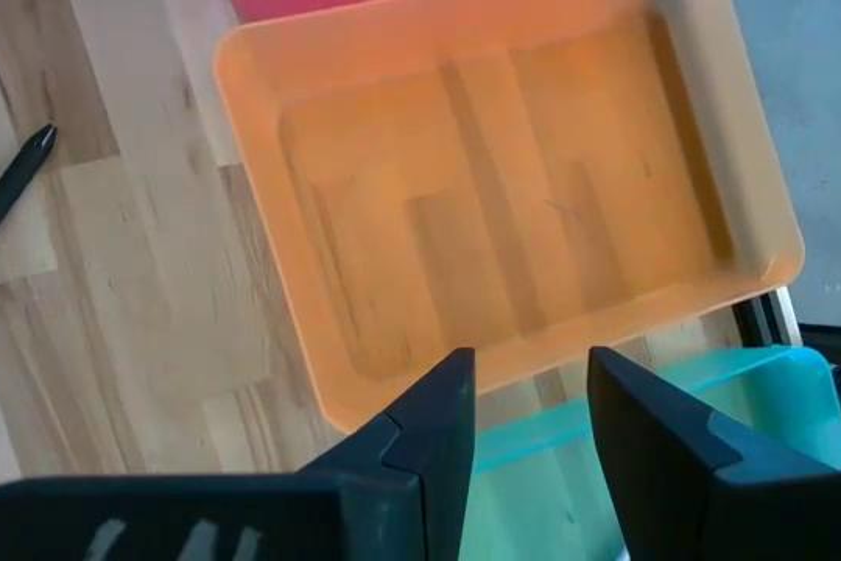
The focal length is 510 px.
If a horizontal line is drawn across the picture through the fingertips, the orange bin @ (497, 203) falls above it.
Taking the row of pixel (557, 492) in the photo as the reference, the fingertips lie above it.
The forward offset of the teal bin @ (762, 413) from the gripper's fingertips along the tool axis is 17.8 centimetres.
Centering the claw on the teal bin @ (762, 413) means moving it 16.3 centimetres to the right and 13.8 centimetres down.
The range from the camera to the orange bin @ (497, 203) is 30.4 centimetres.
